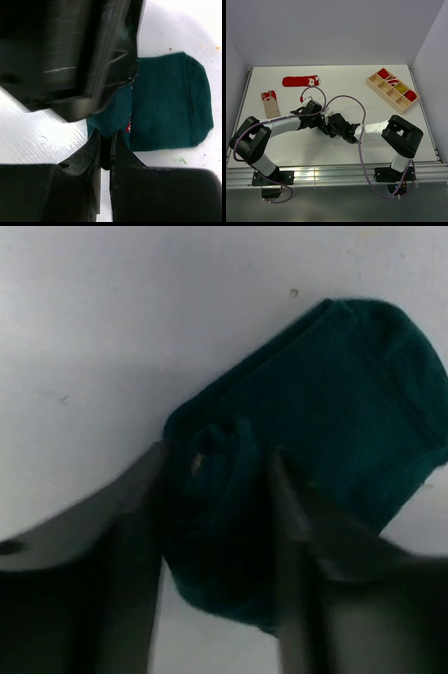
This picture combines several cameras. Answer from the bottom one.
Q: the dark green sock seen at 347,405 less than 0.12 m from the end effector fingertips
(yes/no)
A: Yes
